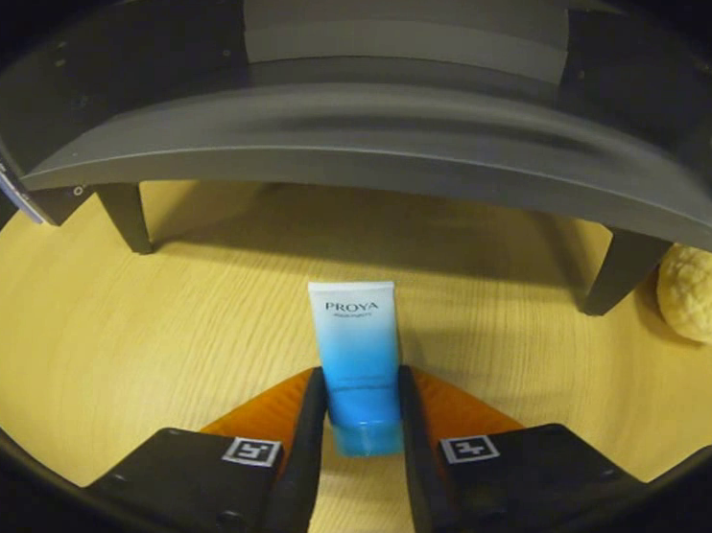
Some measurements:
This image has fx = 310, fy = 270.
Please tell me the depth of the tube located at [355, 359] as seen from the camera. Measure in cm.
12.7 centimetres.
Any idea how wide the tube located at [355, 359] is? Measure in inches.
1.3 inches.
